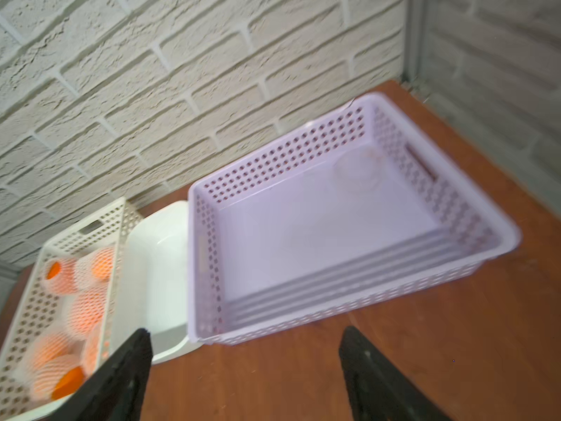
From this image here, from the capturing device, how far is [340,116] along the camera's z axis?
0.387m

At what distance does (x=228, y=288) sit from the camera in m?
0.376

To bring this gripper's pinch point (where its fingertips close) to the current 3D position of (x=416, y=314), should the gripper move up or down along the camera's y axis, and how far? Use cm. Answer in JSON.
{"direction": "down", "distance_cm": 6.0}

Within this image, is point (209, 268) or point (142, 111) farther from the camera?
point (142, 111)

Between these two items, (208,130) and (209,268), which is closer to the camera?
(209,268)

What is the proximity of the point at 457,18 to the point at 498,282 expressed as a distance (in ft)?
1.068

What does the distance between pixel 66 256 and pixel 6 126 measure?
11.53 inches

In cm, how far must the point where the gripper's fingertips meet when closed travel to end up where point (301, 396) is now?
24.4

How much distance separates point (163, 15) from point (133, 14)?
0.042 meters

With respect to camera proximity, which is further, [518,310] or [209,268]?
[209,268]

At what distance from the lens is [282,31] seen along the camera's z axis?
0.392 m

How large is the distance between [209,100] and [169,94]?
7.1 cm

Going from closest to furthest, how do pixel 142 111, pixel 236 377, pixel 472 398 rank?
pixel 472 398 → pixel 236 377 → pixel 142 111

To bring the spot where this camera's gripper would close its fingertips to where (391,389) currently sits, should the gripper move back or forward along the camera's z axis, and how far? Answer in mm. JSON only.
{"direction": "back", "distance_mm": 25}

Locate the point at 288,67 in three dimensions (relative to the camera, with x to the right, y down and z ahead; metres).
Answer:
(0.011, -0.245, 0.438)

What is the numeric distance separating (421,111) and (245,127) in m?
0.315

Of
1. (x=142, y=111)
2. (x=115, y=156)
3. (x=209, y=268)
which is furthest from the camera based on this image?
(x=115, y=156)

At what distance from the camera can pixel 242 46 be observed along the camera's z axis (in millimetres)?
388

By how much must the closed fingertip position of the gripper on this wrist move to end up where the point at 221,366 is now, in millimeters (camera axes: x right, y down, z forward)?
(-70, 153, 229)

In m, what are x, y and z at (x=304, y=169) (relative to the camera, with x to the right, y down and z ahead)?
(0.040, -0.070, 0.443)

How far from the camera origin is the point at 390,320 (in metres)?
0.298

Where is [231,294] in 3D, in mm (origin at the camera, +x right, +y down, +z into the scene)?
(-80, 124, 369)

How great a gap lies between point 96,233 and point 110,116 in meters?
0.269

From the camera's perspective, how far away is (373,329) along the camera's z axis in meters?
0.297

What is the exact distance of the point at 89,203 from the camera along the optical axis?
1.727 feet

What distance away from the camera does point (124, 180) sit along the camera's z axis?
1.641 feet

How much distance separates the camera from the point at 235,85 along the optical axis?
428 mm
